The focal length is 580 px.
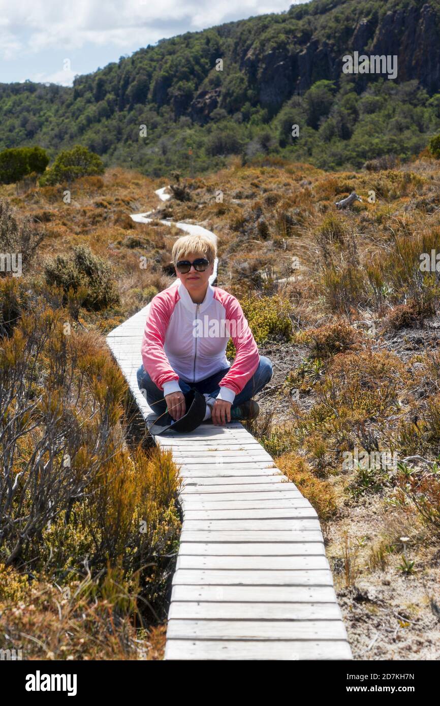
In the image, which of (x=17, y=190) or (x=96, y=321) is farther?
(x=17, y=190)

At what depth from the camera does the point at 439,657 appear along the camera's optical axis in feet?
7.07

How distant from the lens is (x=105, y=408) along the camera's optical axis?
3.37 m

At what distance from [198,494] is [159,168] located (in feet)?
145

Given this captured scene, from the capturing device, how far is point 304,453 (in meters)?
4.12

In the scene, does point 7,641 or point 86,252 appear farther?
point 86,252

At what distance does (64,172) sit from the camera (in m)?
27.3

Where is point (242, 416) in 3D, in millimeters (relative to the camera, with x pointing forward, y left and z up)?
(4312, -165, -476)

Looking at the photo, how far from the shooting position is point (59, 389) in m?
3.31

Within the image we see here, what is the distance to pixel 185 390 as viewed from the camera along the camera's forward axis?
4121mm

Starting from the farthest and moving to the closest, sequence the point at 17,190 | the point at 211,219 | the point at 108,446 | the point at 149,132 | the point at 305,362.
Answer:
the point at 149,132
the point at 17,190
the point at 211,219
the point at 305,362
the point at 108,446

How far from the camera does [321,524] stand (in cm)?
322

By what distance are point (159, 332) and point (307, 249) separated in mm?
6119

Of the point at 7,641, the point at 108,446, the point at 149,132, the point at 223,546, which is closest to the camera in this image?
the point at 7,641

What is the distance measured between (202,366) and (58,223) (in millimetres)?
12641

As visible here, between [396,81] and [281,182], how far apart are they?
2018 inches

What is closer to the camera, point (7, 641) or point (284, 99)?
point (7, 641)

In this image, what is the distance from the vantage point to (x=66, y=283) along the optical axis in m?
8.76

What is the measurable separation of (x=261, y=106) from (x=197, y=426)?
8009 cm

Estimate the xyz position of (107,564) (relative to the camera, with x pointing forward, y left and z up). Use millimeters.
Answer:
(2180, 423, -798)

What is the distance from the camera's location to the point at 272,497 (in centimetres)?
298

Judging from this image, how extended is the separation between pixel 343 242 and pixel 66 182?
65.9 ft

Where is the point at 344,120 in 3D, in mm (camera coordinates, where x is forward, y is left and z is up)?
(50844, -10979, 20504)
